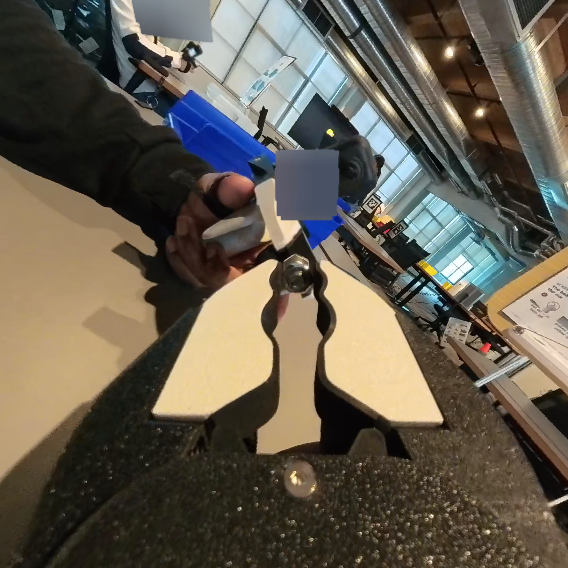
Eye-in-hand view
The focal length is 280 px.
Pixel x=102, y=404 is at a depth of 6.6 cm.
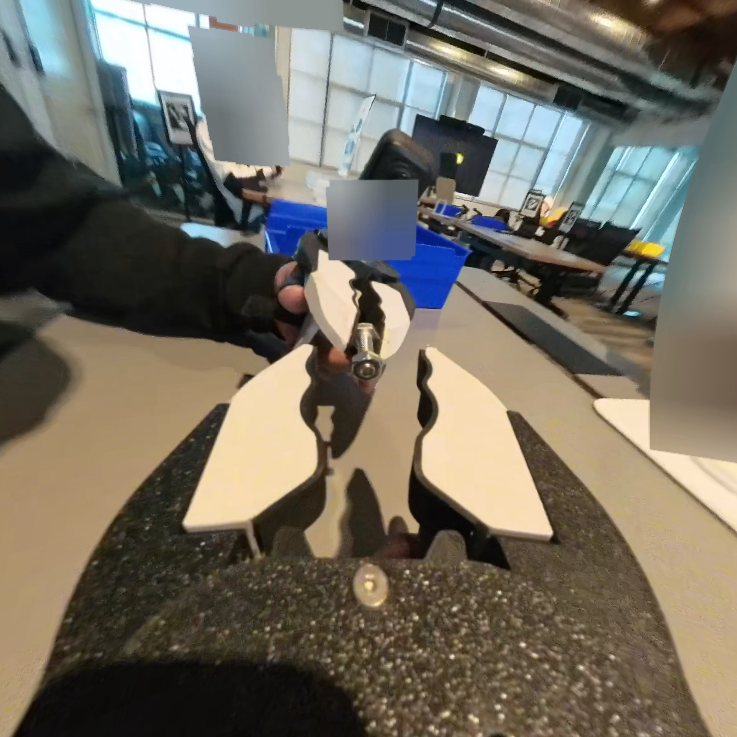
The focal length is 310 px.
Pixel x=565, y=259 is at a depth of 224.4 cm.
